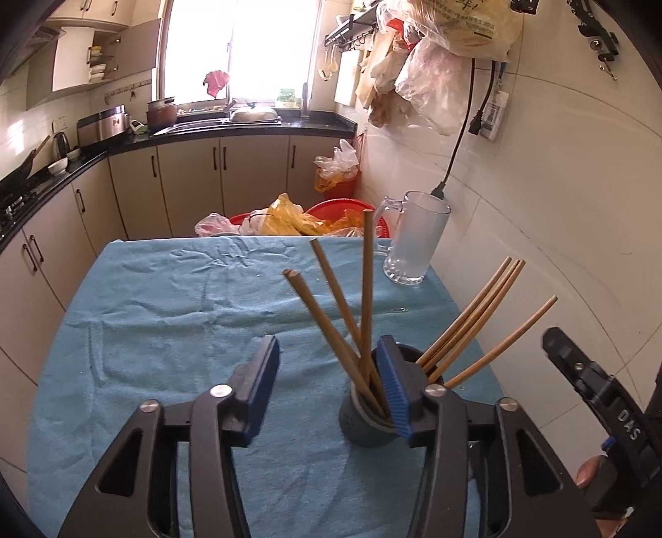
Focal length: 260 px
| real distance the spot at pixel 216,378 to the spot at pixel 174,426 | 0.230 m |
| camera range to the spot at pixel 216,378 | 0.264 m |
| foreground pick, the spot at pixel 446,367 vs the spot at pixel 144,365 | the spot at pixel 446,367 |
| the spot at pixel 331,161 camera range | 1.115 m |
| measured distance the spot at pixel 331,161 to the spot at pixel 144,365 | 1.114 m |
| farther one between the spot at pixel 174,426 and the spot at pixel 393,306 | the spot at pixel 393,306 |
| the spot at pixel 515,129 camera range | 0.330 m |
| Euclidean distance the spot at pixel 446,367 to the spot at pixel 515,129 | 0.466 m |
